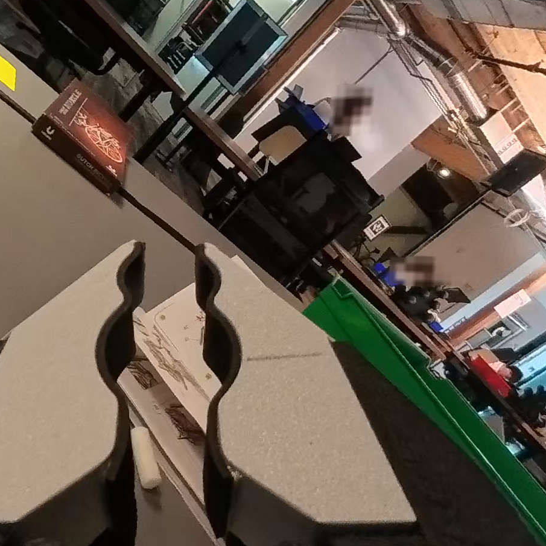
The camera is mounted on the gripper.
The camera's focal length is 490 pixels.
the point at (57, 230) depth from viewpoint: 0.31 m.
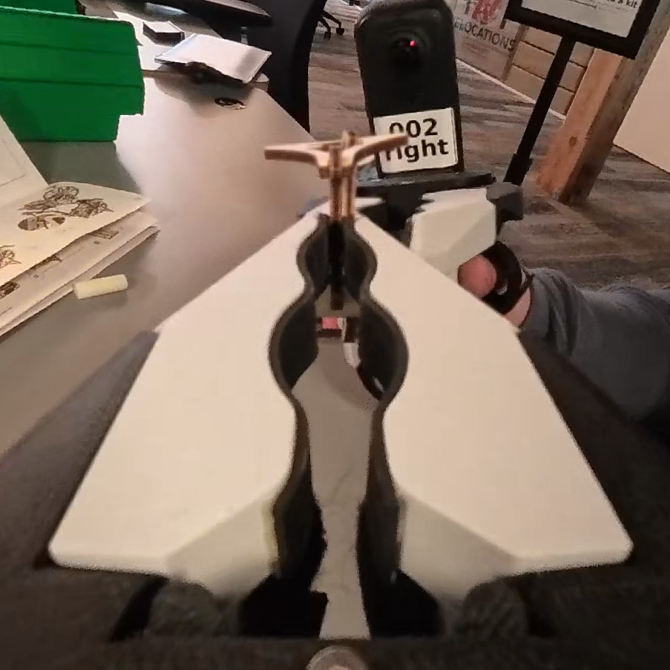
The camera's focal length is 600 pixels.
the point at (240, 650) depth from viewpoint: 0.06 m.
